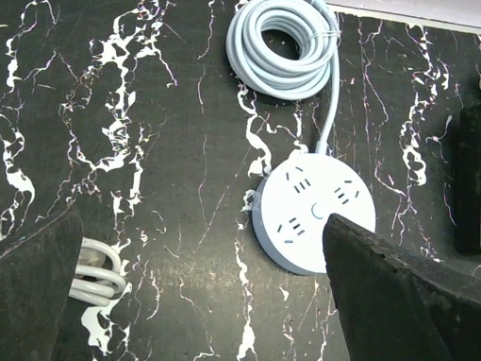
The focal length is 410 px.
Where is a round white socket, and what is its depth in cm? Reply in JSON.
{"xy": [314, 188], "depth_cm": 36.7}
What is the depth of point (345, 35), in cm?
46.3
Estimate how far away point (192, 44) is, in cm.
42.6
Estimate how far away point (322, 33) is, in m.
0.41
